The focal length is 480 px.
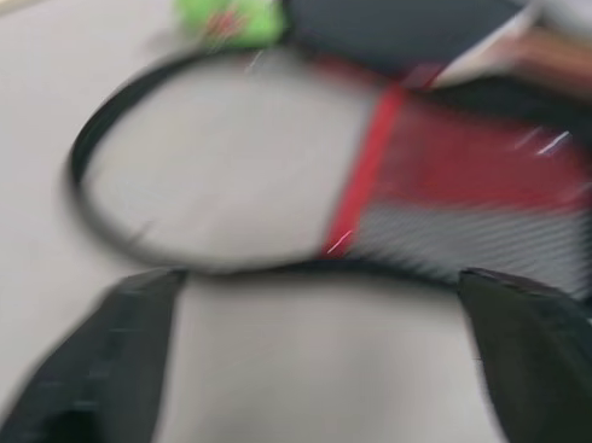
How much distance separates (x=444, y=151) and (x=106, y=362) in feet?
0.690

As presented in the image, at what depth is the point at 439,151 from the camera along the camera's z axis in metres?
0.240

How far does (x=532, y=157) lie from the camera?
0.778ft

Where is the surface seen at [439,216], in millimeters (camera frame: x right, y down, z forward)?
(63, -2, 215)

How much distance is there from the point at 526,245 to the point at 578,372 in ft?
0.497

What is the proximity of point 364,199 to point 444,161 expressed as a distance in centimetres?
4.7

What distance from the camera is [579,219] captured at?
211 millimetres

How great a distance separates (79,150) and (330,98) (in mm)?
141

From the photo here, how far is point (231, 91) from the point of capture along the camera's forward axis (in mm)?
285

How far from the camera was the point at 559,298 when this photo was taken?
7.7 centimetres

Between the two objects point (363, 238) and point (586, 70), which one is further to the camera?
point (586, 70)

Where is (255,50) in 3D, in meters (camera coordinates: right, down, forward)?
(-0.026, -0.109, 0.309)

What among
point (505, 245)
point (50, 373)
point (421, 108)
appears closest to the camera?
point (50, 373)

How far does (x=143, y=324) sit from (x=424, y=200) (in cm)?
17.2

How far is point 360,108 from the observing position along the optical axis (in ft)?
0.899

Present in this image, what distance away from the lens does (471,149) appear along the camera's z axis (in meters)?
0.241

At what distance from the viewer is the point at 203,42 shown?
0.313m

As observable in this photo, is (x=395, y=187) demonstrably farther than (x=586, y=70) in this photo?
No

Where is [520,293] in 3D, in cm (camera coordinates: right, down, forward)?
(3.8, 1.2, 8.1)

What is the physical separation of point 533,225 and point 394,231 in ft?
0.200

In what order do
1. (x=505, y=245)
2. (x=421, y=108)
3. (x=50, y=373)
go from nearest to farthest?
(x=50, y=373), (x=505, y=245), (x=421, y=108)

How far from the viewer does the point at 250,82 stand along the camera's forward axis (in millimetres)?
291

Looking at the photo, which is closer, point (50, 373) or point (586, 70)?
point (50, 373)
